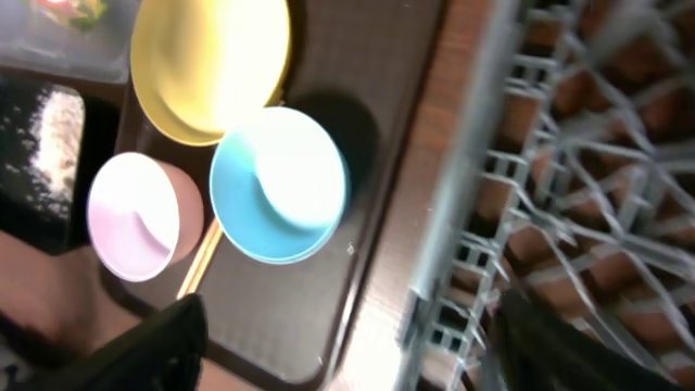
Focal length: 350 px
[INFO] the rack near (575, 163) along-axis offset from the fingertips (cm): 14.1
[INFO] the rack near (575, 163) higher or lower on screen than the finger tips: higher
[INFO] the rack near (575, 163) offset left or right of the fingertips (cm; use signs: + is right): 14.7
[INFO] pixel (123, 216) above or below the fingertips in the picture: above
